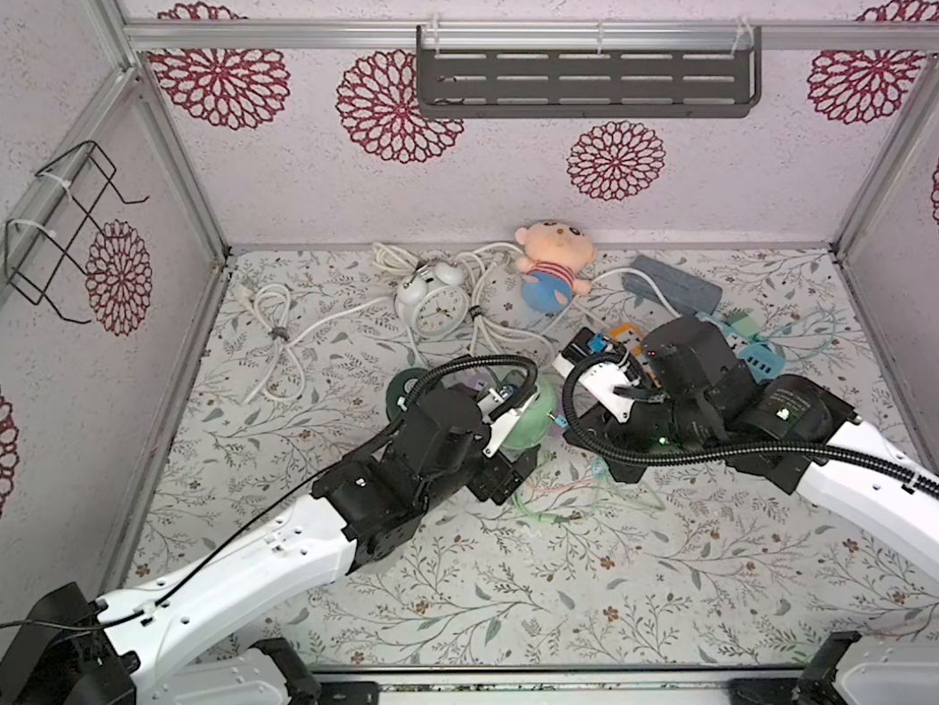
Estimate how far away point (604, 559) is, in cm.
87.6
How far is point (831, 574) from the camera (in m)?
0.86
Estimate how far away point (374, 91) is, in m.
1.04
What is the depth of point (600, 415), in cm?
65.1
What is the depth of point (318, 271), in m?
1.21
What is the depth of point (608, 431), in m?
0.62
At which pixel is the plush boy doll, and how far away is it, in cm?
(551, 257), 112.4 cm
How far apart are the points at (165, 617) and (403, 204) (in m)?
0.86
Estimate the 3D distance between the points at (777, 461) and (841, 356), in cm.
67.5
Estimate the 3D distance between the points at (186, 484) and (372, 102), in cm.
63.8
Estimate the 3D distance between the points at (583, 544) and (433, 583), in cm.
20.3
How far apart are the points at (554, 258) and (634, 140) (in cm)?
24.1
